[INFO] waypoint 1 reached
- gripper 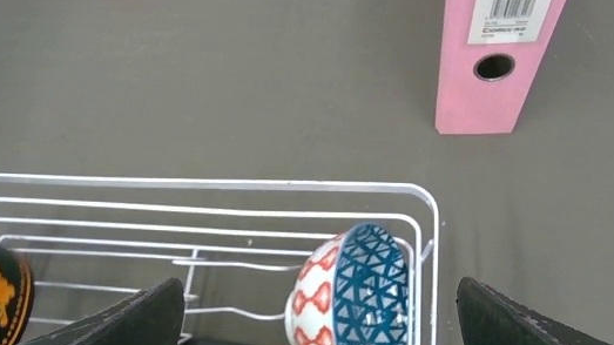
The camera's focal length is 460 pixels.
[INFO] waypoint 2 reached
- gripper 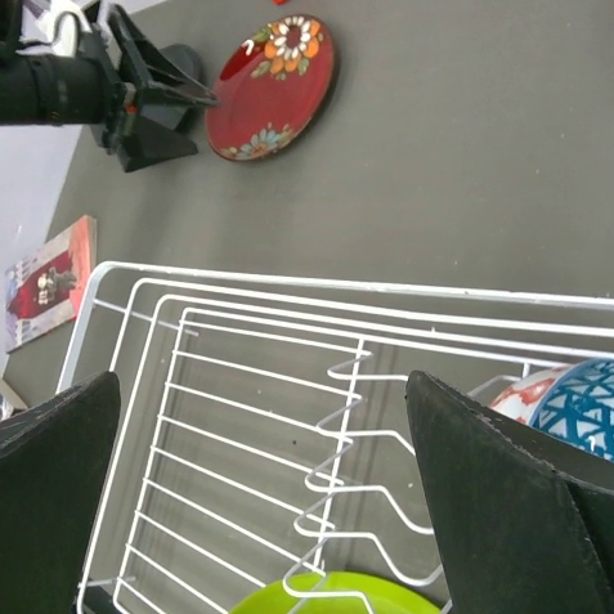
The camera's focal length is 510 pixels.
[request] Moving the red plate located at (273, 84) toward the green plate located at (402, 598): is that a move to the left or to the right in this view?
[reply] right
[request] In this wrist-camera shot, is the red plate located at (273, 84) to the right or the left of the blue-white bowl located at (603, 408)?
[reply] left
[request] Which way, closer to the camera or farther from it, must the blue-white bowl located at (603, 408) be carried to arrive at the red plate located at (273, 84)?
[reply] farther
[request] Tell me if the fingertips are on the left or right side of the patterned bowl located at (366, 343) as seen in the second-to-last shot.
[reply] left
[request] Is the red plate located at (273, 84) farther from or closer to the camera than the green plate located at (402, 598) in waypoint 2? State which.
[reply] farther
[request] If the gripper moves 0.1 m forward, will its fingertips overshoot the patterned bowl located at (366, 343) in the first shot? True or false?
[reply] true
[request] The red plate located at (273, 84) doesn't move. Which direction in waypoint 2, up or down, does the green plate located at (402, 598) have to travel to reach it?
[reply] up
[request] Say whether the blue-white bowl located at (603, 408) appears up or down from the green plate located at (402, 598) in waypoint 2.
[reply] up
